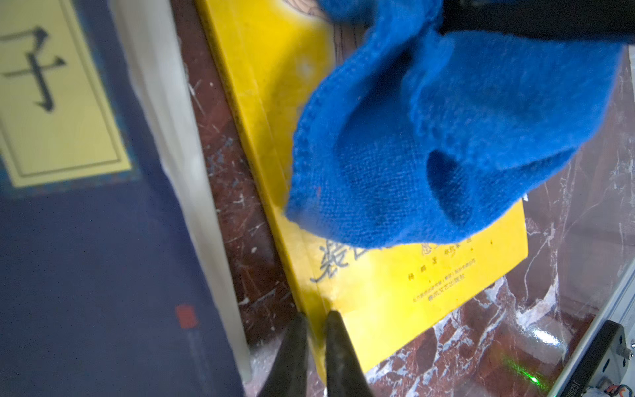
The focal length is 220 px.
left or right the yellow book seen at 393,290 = right
